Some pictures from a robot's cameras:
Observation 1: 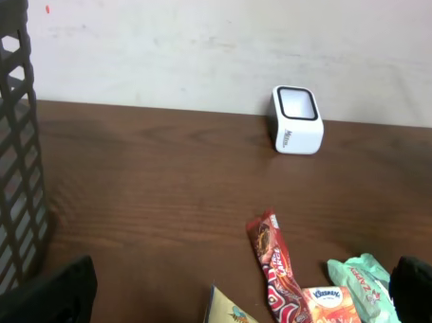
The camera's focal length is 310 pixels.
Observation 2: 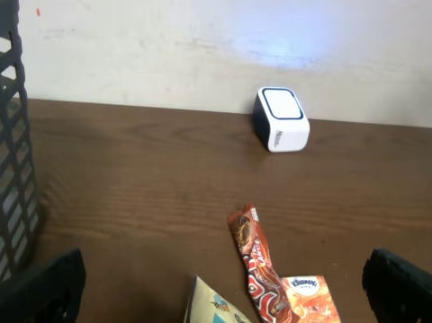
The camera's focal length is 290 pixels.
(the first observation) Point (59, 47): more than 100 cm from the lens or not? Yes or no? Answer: no
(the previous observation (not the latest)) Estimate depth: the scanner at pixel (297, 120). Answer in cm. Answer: 53.8
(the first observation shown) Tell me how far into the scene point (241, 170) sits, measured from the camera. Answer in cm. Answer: 51.2
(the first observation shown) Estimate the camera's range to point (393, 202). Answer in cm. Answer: 48.9
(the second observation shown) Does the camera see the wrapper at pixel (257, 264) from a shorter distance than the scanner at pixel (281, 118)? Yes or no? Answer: yes
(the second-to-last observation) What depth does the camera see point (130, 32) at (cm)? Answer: 55.8
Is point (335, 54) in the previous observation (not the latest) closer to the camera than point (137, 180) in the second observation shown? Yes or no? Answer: no
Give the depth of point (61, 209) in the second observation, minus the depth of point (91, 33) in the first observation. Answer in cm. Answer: -16.9
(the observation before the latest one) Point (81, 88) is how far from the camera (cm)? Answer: 61.1
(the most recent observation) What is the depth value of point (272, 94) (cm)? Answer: 58.1
